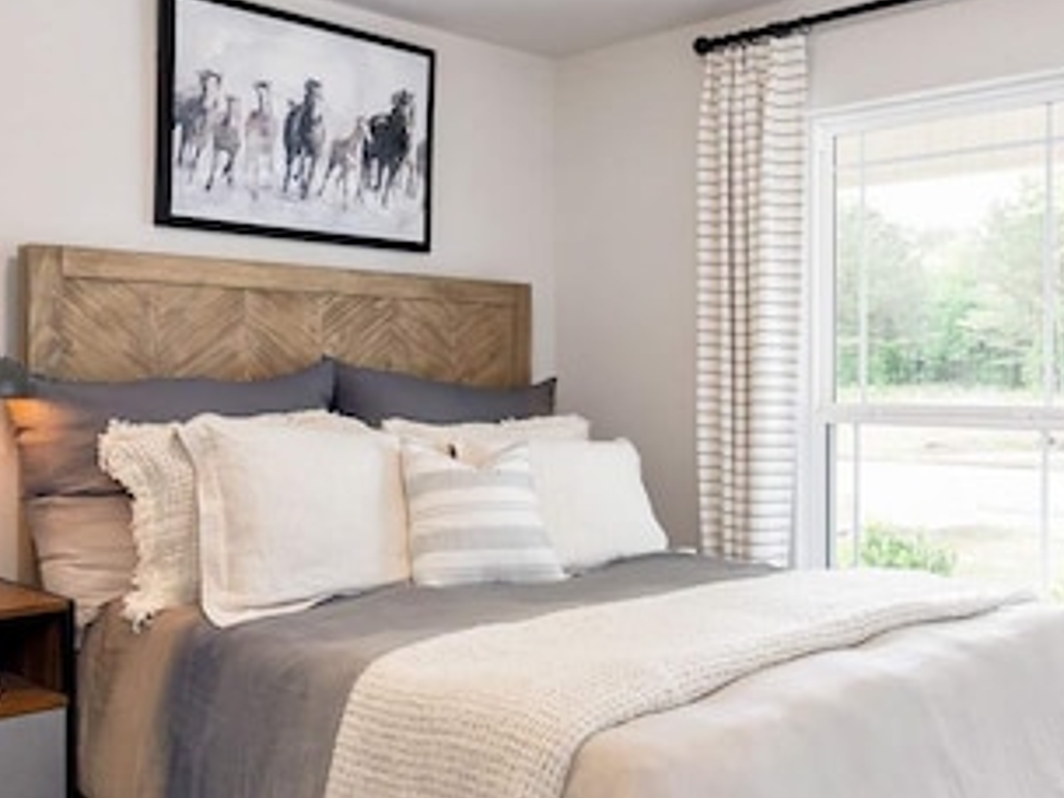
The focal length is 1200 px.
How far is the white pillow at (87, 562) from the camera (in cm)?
279.1
